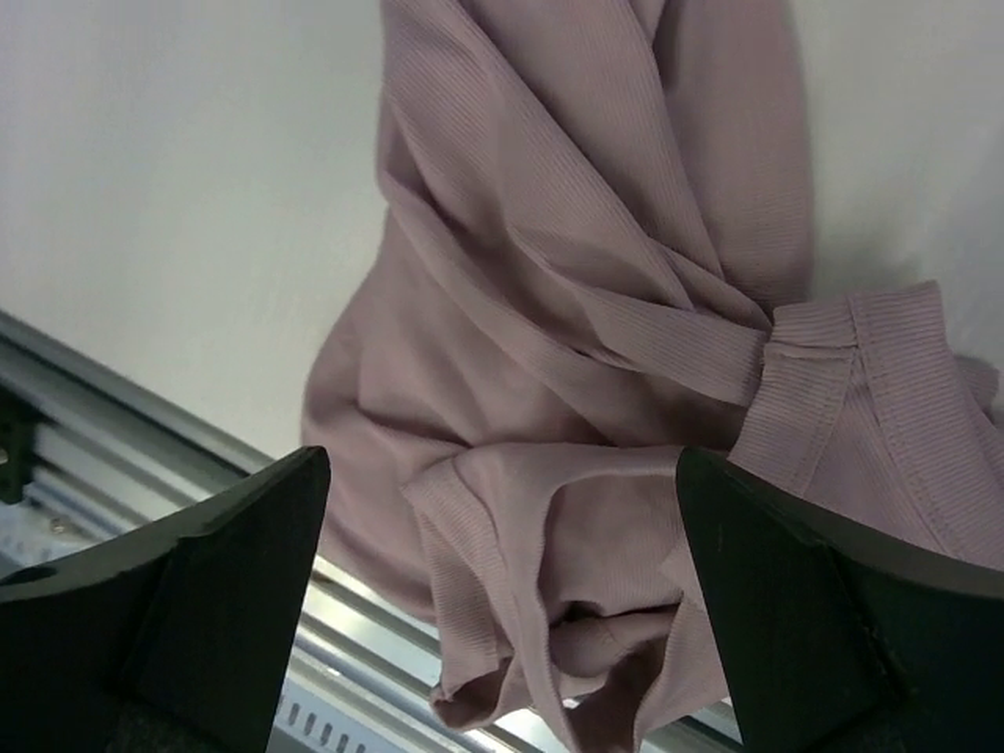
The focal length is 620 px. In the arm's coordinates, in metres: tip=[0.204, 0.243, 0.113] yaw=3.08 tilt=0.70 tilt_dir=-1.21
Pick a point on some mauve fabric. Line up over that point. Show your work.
Mauve fabric: at (581, 306)
Going straight down, the gripper lands at: (567, 395)
Offset right in the picture ≈ 0.004 m
Offset up in the picture ≈ 0.030 m
Picture right, in the arm's axes = (cos(yaw), sin(yaw)) = (cos(3.08), sin(3.08)) = (-0.998, 0.062)
Picture up, in the arm's axes = (-sin(yaw), cos(yaw)) = (-0.062, -0.998)
Move = offset right × picture right + offset up × picture up = 0.004 × (-0.998, 0.062) + 0.030 × (-0.062, -0.998) = (-0.006, -0.030) m
Target = tip + move = (0.204, 0.243) + (-0.006, -0.030) = (0.198, 0.213) m
Distance to move = √((-0.006)² + (-0.030)²) = 0.031 m
Lined up before the move (within 0.02 m)? 0.031 ≥ 0.02, so no
